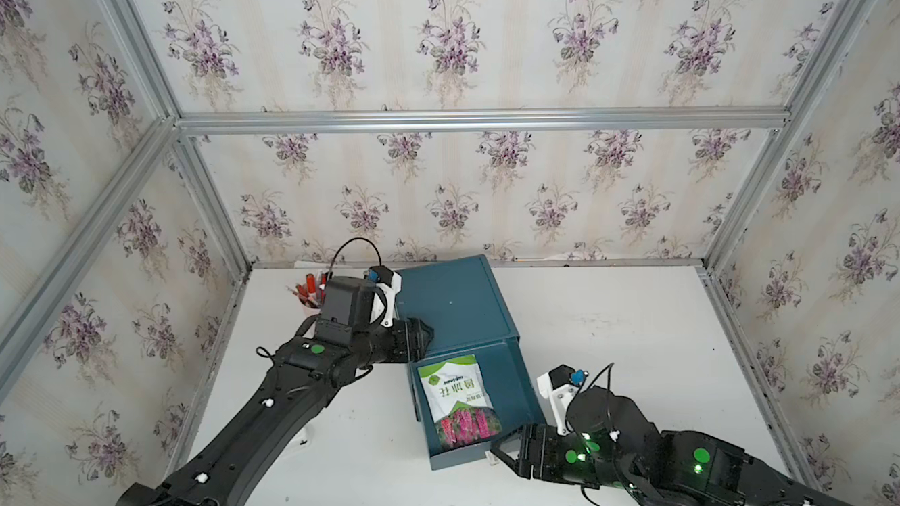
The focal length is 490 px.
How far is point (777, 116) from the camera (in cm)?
96.4
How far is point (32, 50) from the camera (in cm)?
66.1
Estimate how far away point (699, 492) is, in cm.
47.1
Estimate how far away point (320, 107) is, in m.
0.961
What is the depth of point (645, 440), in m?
0.512
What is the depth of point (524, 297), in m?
1.213
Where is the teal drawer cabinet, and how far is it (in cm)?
(464, 304), 86.1 cm
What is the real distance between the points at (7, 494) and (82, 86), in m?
0.585
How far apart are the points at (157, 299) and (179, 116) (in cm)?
34.8
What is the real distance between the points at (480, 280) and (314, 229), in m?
0.492
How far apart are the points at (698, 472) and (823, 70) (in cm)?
81.8
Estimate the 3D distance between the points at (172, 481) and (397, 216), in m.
0.817
